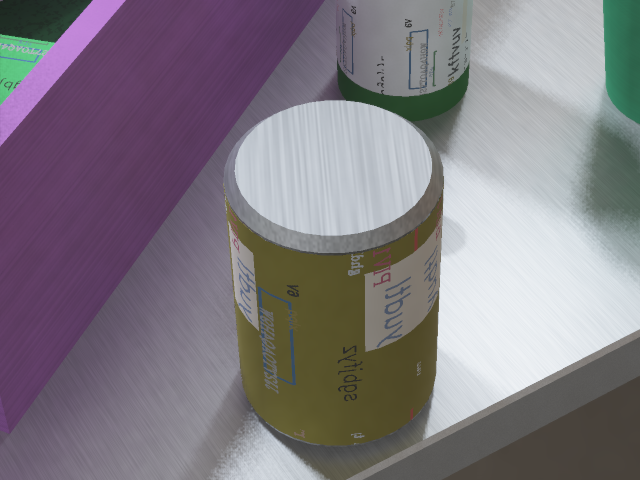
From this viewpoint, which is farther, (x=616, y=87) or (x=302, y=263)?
(x=616, y=87)

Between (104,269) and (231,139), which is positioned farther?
(231,139)

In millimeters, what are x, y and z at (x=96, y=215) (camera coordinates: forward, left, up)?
(632, 85, 9)

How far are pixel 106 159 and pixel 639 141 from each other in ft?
0.785

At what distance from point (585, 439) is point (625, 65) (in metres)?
0.833

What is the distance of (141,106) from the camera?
0.641 metres

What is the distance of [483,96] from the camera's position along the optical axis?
744mm

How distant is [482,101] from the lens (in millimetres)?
742

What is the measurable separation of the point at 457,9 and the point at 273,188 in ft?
0.616

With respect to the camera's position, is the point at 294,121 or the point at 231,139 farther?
the point at 231,139

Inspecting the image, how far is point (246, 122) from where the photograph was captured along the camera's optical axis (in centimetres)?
73.6

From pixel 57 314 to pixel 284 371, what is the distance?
0.324ft

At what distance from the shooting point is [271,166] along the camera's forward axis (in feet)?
1.819

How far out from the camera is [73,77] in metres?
0.583

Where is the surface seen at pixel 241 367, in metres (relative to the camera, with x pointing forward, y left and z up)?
(0.615, 0.029, -0.047)

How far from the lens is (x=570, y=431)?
150.2cm

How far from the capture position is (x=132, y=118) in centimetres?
63.7
